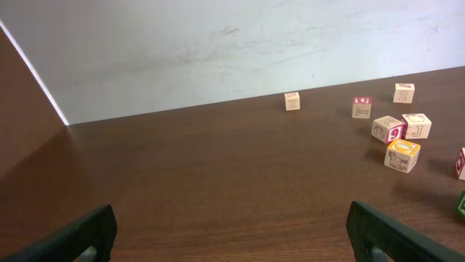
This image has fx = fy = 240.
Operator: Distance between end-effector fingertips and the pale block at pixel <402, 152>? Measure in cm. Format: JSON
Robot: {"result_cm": 30.8}
